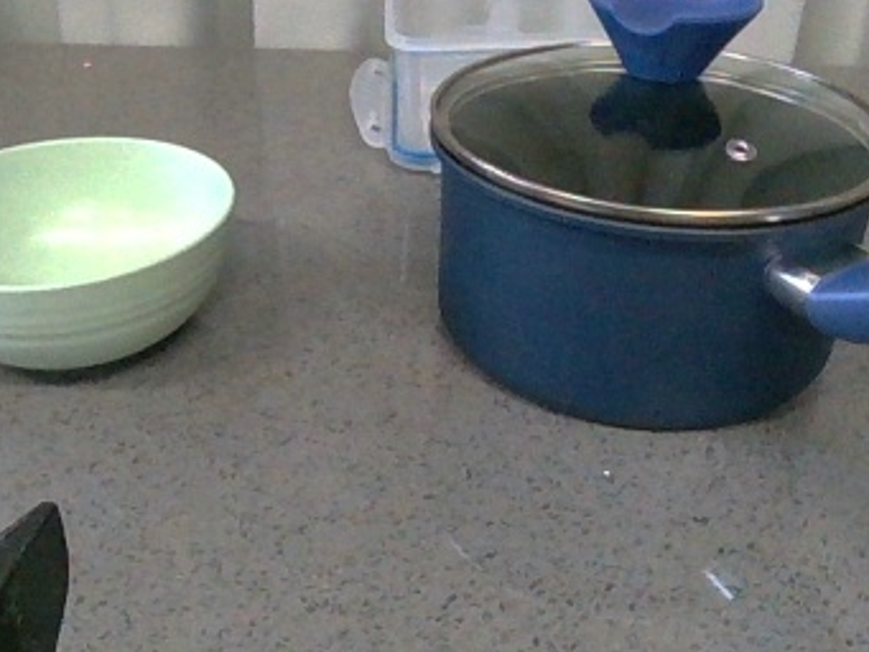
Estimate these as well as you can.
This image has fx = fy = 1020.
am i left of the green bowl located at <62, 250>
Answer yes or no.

No.

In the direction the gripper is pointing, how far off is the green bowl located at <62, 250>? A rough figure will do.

Approximately 32 centimeters.

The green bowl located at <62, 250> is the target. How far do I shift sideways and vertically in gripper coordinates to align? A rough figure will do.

Left: 15 centimeters / down: 13 centimeters.

